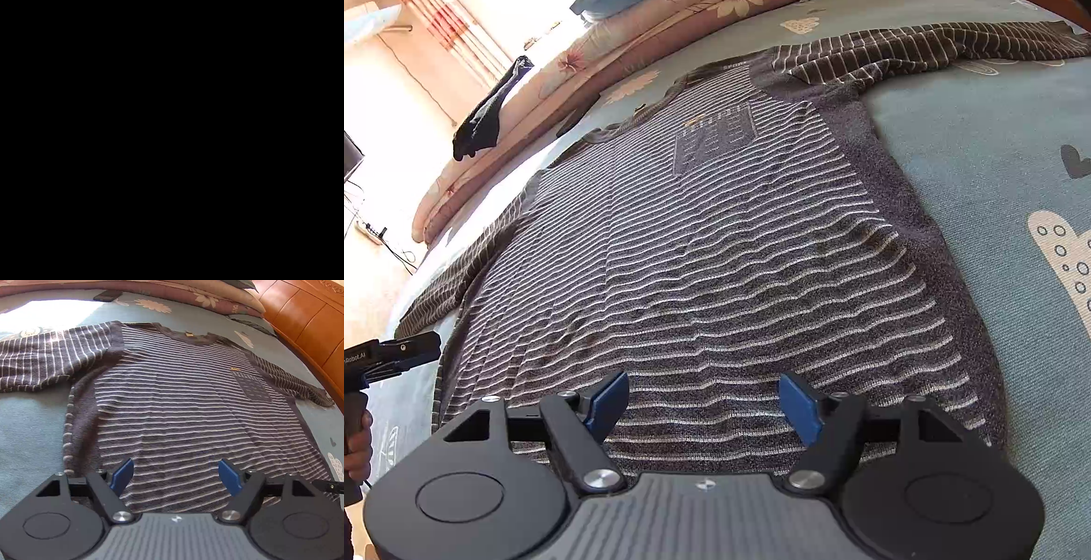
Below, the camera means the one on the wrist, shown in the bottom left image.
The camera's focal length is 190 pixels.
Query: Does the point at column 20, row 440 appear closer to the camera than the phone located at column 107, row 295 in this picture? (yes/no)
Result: Yes.
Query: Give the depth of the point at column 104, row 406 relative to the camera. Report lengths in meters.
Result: The point at column 104, row 406 sits about 0.233 m away.
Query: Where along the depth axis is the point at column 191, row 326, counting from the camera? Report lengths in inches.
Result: Somewhere near 22.6 in.
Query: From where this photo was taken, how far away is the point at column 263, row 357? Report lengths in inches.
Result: Depth: 24.3 in.
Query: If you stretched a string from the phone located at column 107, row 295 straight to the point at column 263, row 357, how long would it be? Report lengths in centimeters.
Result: Just about 66.1 cm.
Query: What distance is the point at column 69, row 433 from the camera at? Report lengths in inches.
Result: Close to 7.3 in.
